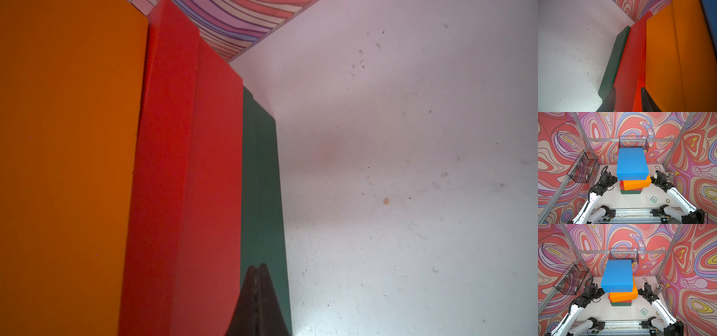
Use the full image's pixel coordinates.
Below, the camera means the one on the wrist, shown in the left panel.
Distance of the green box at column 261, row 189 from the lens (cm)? 27.8 centimetres
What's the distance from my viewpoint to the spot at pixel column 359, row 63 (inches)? 12.0 inches
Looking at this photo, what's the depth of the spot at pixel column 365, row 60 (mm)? 299 millimetres
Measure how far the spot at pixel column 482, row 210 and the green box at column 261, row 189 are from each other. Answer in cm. 24.2 centimetres
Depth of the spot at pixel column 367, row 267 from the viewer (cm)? 23.4 centimetres
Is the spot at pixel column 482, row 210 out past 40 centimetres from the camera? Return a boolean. false
